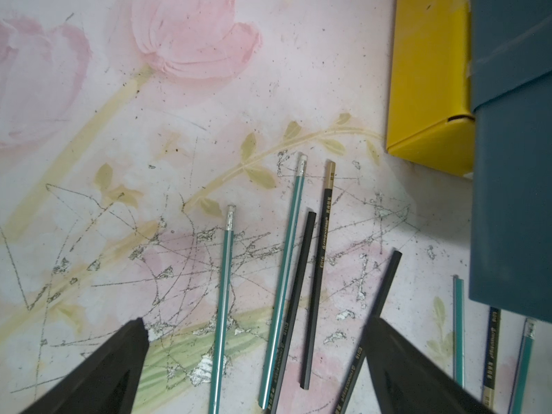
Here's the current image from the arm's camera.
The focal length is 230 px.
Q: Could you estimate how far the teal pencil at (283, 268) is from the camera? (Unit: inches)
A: Maybe 7.6 in.
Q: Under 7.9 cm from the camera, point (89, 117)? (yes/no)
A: no
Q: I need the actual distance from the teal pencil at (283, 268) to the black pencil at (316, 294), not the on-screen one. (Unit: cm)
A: 3.5 cm
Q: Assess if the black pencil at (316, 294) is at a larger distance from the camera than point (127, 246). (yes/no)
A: yes
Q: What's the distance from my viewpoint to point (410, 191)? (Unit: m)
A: Looks like 0.251 m.
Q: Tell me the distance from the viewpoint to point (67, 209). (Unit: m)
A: About 0.153 m from the camera.
